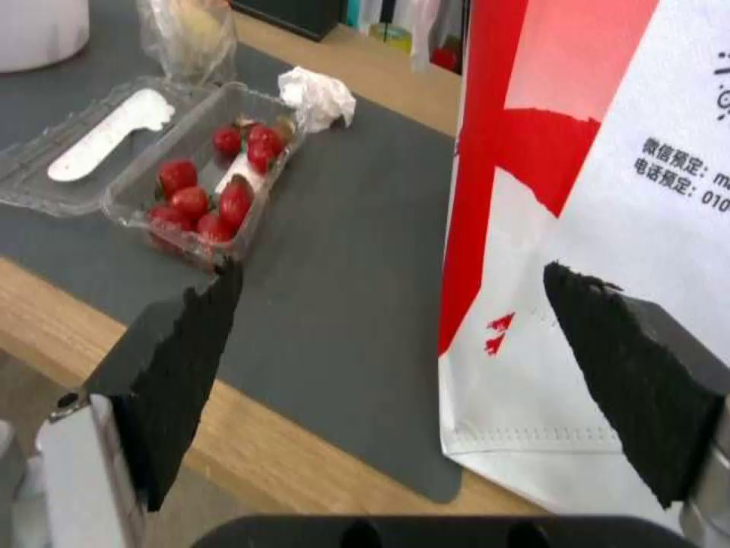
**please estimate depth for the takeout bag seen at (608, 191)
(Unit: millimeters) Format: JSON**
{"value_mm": 150}

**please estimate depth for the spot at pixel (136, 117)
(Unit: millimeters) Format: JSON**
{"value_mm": 360}

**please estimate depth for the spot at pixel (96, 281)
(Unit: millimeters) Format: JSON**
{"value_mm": 250}

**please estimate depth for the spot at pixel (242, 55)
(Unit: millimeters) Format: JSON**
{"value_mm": 523}

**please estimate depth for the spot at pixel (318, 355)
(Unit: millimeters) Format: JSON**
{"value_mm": 258}

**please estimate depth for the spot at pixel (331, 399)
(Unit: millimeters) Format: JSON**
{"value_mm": 241}

